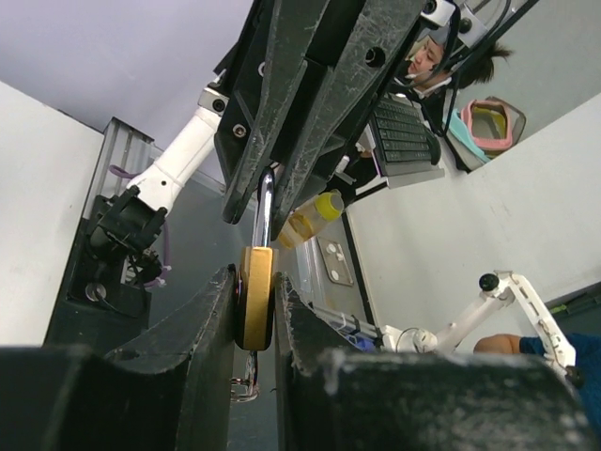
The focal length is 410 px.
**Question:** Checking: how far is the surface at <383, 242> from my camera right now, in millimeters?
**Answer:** Approximately 2851 mm.

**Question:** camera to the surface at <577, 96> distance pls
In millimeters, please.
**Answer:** Depth: 2300 mm.

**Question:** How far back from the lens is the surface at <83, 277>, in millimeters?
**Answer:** Around 560 mm.

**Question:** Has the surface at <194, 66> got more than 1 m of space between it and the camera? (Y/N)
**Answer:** N.

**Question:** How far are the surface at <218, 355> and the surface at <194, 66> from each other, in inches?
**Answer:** The distance is about 29.3 in.

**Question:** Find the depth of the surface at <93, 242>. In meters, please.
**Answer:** Looks like 0.570 m.

